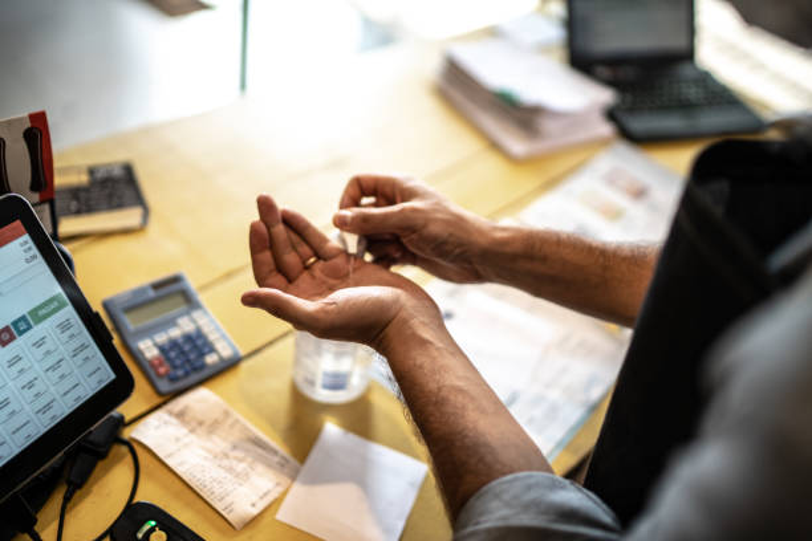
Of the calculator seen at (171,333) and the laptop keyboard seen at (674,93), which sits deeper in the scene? The laptop keyboard.
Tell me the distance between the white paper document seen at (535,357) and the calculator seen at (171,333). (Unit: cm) Roughly 41.2 cm.
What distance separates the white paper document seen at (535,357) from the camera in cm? Roughly 115.4 cm.
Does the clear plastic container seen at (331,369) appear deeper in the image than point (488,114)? No.
